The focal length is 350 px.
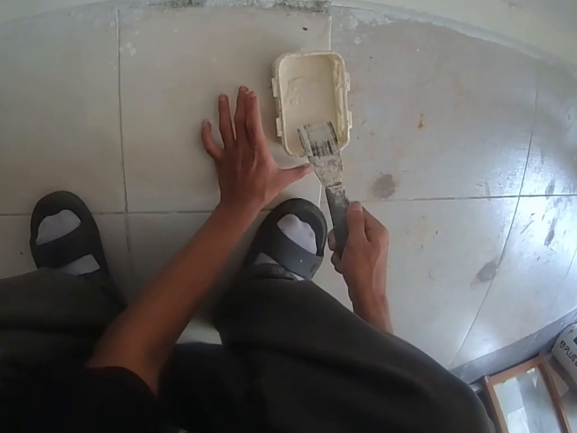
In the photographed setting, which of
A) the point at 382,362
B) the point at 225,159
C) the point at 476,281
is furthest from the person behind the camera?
the point at 476,281

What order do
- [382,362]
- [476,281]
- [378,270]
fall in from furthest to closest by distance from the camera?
[476,281] > [378,270] > [382,362]

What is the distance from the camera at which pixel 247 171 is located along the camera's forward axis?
1.481ft

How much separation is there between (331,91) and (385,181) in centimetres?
22.0

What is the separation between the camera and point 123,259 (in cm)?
50.1

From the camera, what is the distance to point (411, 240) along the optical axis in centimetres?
69.5

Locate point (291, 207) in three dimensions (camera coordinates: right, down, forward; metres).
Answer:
(0.004, -0.013, 0.522)

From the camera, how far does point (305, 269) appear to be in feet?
1.738

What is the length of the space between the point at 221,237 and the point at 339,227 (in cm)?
14.5

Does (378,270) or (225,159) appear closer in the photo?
(378,270)

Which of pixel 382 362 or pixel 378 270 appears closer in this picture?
pixel 382 362

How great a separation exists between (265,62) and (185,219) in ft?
0.849

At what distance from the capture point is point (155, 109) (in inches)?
16.90

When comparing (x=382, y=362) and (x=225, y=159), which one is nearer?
(x=382, y=362)

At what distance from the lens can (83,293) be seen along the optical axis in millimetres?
354

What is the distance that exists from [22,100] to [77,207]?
0.598 ft

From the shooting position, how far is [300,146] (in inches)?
18.55

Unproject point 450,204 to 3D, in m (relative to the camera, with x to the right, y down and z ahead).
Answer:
(0.351, -0.021, 0.692)

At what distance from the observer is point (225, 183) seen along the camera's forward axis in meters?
0.462

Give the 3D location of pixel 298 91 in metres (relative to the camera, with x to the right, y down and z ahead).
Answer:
(0.018, -0.171, 0.461)

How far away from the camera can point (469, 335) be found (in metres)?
0.943

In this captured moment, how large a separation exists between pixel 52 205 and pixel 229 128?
279 mm

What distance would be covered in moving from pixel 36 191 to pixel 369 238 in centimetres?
47.5
